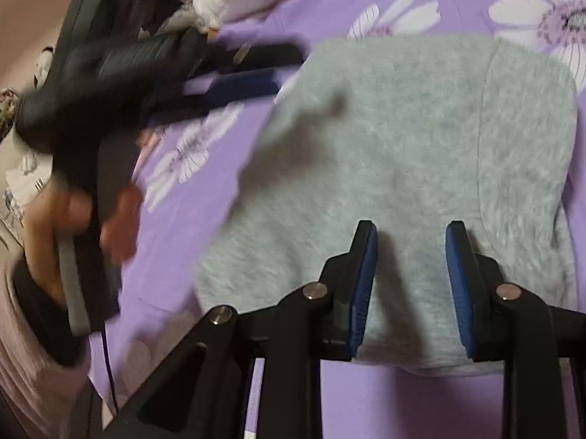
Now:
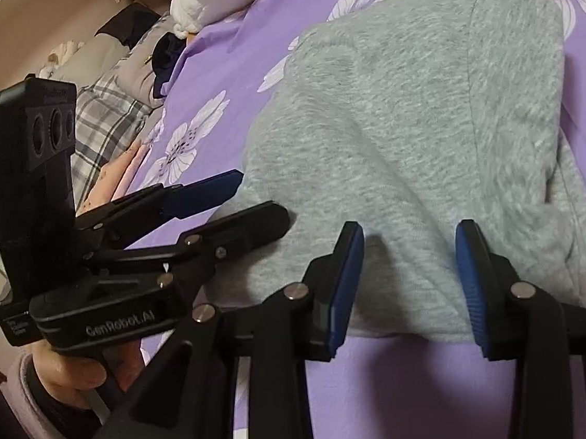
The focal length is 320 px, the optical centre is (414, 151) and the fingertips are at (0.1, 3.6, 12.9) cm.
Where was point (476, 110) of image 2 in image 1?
[482, 154]
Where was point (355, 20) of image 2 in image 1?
[375, 46]
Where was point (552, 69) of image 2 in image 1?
[565, 139]
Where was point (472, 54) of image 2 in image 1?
[486, 101]
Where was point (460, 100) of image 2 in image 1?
[469, 143]
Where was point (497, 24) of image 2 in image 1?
[515, 74]
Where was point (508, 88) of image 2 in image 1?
[518, 143]
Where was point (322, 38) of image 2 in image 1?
[340, 57]
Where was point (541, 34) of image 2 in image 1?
[559, 104]
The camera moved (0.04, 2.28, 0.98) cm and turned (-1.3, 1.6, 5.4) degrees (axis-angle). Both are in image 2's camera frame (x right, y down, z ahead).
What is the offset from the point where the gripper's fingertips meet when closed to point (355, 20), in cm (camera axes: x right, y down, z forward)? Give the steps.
In image 1: (375, 46)
Lens distortion: too large to triangulate
Depth by eye ≈ 22.0 cm
Right of the camera ≈ -4.4 cm
Down from the camera ≈ -9.7 cm
From the fingertips = (right, down, depth) - fingertips = (-4.4, -9.7, 22.0) - (0.1, 3.6, 12.9) = (-4.5, -13.3, 9.1) cm
Between the fingers? no
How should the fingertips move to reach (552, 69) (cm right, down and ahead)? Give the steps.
In image 1: (565, 139)
Lens distortion: too large to triangulate
Depth by eye ≈ 13.1 cm
Right of the camera ≈ 6.2 cm
Down from the camera ≈ -3.7 cm
From the fingertips = (right, down, depth) - fingertips = (6.2, -3.7, 13.1) - (0.1, 3.6, 12.9) = (6.1, -7.3, 0.2) cm
Between the fingers? no
